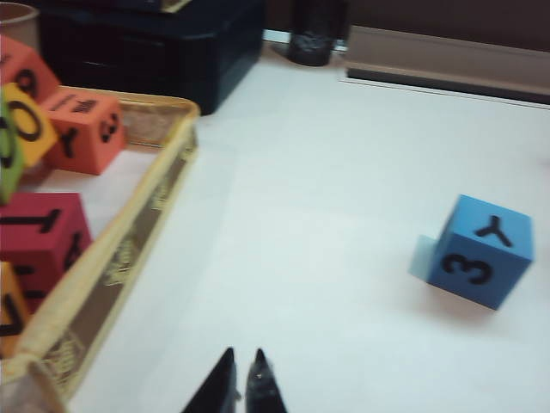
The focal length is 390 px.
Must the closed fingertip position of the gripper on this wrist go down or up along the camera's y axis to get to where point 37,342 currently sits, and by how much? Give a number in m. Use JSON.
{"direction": "down", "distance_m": 0.019}

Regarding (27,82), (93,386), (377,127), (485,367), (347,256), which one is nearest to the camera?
(93,386)

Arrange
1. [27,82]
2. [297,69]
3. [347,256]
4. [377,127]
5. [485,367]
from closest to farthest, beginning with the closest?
[485,367], [347,256], [27,82], [377,127], [297,69]

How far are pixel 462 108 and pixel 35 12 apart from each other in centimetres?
53.3

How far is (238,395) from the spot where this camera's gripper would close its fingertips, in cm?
12.8

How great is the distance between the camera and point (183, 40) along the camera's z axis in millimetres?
394

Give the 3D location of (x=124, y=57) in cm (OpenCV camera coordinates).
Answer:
(-16.6, -15.8, 41.2)

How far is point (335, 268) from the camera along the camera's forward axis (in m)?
0.286

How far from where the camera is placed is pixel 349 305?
0.856 ft

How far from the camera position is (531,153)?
1.544ft

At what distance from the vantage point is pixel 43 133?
301 mm

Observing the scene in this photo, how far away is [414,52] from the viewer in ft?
2.161

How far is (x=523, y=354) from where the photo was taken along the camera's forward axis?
0.246 meters

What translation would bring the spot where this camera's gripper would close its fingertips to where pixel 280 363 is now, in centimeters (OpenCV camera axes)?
(0.8, 5.1, 12.8)

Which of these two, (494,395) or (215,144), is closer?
(494,395)

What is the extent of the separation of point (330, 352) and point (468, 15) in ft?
2.134

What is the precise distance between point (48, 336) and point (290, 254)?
16.5 centimetres

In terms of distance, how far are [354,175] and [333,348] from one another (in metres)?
0.198

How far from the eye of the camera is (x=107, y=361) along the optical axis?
0.214m

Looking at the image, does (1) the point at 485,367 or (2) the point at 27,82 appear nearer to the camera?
(1) the point at 485,367

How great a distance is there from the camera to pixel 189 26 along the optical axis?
419 mm

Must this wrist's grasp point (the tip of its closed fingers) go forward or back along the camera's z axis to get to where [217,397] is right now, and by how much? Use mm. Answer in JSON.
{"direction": "back", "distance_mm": 17}

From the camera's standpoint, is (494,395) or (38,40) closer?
(494,395)

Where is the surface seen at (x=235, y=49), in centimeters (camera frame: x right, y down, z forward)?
(-5.8, -19.4, 48.1)

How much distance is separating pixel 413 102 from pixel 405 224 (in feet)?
0.944

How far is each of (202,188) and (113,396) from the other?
184 mm

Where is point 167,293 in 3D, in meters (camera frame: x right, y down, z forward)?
(-0.074, 0.056, 0.253)
